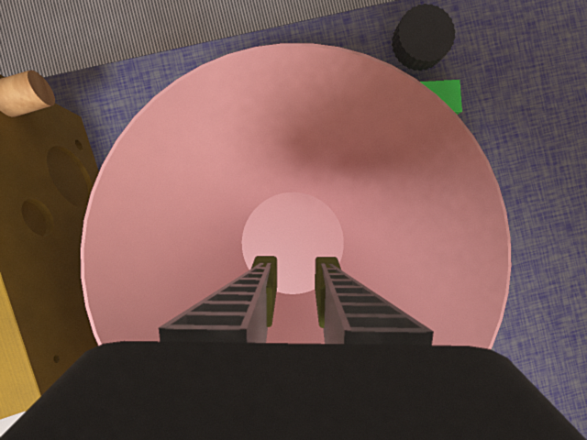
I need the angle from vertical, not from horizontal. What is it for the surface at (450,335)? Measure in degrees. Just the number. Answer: 27
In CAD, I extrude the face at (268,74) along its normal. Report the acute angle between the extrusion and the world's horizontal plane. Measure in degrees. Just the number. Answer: 24
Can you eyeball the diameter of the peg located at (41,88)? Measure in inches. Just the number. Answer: 0.9
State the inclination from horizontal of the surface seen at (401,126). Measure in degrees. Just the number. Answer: 62
